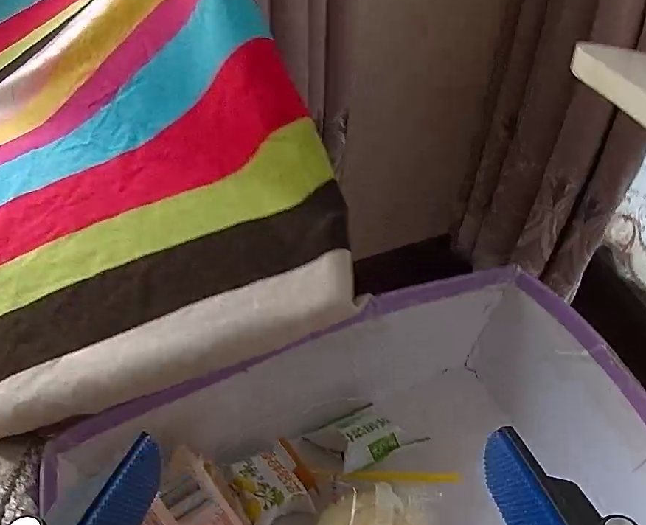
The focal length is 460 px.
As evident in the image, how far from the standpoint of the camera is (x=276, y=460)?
0.269 meters

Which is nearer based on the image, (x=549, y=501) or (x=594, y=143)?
(x=549, y=501)

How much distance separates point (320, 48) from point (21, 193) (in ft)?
1.366

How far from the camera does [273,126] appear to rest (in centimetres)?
26.1

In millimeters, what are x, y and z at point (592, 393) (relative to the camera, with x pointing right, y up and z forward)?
(171, -78, 241)

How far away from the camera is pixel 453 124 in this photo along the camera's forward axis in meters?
0.803

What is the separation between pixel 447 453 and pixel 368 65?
1.773 feet

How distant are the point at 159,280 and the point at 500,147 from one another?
2.474ft

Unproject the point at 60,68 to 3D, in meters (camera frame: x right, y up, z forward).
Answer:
(-0.236, 0.184, 0.337)

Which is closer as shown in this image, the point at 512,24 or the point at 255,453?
the point at 255,453

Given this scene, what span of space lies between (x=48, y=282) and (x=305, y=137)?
6.60 inches

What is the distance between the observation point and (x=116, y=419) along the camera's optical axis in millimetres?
196

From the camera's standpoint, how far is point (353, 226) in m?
0.867

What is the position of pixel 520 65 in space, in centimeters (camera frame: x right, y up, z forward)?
(33.7, 35.0, 68.4)

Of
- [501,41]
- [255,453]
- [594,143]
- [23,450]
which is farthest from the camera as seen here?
[501,41]

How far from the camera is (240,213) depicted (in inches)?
10.03

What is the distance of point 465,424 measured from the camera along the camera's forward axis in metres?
0.311

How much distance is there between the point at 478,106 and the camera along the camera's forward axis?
800mm

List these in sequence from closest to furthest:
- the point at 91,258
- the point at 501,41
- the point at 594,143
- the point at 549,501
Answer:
the point at 549,501 → the point at 91,258 → the point at 594,143 → the point at 501,41

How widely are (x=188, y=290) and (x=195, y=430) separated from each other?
83mm

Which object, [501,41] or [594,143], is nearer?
[594,143]

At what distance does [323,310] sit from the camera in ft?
0.700

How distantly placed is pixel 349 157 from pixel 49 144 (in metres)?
0.504
